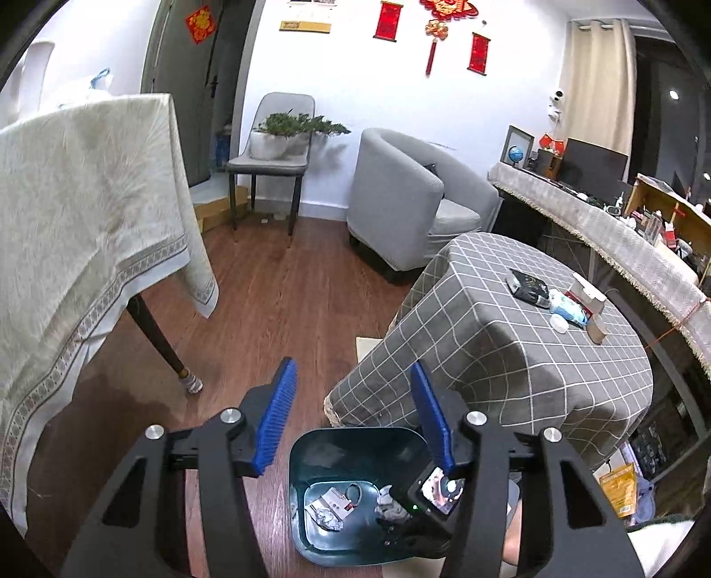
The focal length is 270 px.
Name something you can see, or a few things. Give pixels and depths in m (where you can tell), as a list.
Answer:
- cream-clothed table [79, 222]
- dark teal trash bin [305, 452]: 0.406 m
- armchair [408, 200]: 1.049 m
- grey checked table [510, 337]: 0.264 m
- ball [388, 503]: 0.282 m

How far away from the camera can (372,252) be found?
1521 millimetres

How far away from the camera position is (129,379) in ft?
1.984

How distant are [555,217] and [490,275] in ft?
3.817

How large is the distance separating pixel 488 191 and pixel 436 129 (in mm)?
566

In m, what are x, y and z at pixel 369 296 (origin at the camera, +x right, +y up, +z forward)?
(0.070, -0.006, 1.184)

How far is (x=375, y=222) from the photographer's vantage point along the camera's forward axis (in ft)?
4.080

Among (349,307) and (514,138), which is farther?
(514,138)

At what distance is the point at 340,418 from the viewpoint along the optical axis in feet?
1.731

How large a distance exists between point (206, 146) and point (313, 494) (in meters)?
2.772

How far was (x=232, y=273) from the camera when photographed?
113.9 cm

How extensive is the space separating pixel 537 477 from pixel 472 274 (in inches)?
13.48

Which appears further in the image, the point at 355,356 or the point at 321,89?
the point at 321,89

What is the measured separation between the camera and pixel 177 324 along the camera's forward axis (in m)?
0.838

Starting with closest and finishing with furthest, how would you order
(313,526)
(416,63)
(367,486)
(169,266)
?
(169,266) → (313,526) → (367,486) → (416,63)

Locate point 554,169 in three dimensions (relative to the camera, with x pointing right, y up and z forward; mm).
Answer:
(1454, 907, 1422)

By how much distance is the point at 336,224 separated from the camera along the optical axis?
1762mm

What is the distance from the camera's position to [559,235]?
1.474 metres
